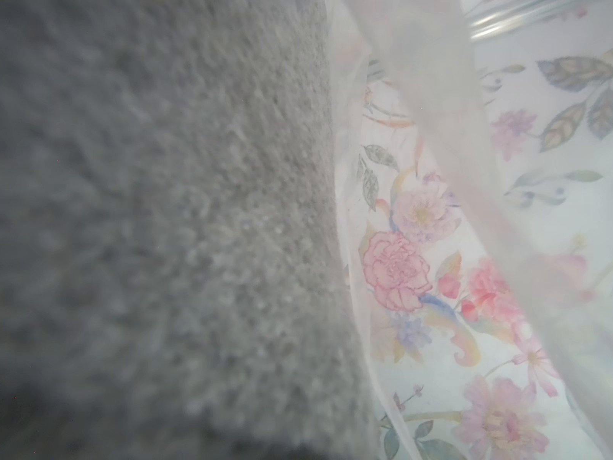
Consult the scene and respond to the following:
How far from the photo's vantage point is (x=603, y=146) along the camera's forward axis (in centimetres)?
42.3

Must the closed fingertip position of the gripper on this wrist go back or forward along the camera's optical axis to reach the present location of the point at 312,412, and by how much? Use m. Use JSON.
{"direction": "back", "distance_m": 0.046}

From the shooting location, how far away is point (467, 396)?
0.466 m

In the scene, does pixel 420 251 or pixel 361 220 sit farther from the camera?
pixel 361 220

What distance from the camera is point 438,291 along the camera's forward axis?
1.630ft

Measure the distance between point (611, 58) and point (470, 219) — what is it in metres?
0.359

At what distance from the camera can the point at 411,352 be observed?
0.504 metres

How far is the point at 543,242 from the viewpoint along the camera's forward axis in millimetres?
443

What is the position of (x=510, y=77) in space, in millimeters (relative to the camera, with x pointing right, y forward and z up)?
(407, 483, 284)

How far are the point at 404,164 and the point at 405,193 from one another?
0.196 ft

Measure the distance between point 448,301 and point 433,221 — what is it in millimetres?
149

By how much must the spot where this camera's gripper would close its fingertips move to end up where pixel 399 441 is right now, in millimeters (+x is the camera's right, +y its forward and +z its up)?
(177, 402, -335)

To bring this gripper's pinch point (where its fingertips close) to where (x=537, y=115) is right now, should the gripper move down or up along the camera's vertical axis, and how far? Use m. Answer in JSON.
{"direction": "up", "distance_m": 0.253}

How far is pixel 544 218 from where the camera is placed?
445 millimetres

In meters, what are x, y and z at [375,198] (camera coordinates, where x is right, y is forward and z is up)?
(0.152, 0.556, 0.065)

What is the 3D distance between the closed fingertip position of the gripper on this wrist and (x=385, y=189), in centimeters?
50.1

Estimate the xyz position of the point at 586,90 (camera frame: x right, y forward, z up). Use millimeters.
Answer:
(514, 437, 239)

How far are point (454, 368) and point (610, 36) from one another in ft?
2.093

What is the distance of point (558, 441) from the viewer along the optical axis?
0.415 meters

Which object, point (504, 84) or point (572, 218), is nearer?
point (572, 218)

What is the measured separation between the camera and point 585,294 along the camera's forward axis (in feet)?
1.368

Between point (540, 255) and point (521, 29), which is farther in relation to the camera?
point (521, 29)

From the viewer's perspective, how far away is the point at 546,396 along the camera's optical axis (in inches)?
16.72

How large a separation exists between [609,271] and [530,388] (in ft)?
0.751

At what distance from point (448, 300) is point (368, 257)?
6.74 inches
